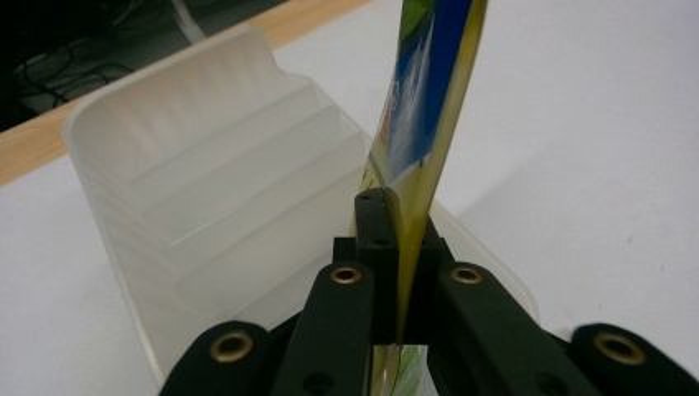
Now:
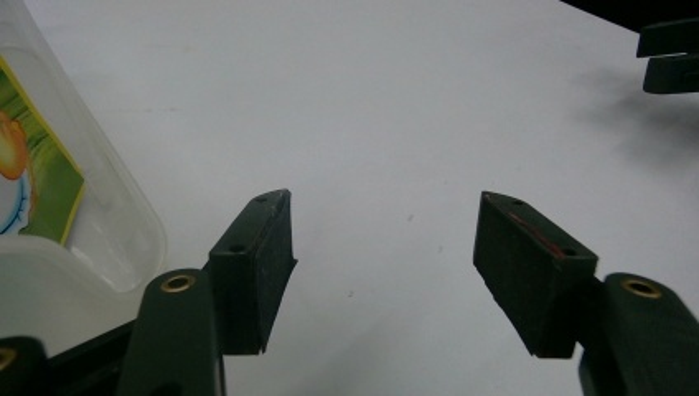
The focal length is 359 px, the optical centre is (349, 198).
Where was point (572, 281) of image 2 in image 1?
on the gripper
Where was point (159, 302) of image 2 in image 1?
on the gripper
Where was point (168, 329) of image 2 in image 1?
on the gripper
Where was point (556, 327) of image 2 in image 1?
on the gripper
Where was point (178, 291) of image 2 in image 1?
on the gripper
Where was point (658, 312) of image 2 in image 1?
on the gripper
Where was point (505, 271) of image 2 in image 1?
on the gripper
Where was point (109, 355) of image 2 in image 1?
on the gripper
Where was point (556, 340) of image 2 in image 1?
on the gripper
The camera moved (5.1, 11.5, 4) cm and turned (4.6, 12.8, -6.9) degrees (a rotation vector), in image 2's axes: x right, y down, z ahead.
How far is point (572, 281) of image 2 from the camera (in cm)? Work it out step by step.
Match in image 1: it moves with the camera, so can't triangulate
Depth ≈ 7.2 cm
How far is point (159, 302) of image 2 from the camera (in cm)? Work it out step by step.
Match in image 1: it moves with the camera, so can't triangulate
Depth ≈ 6.4 cm
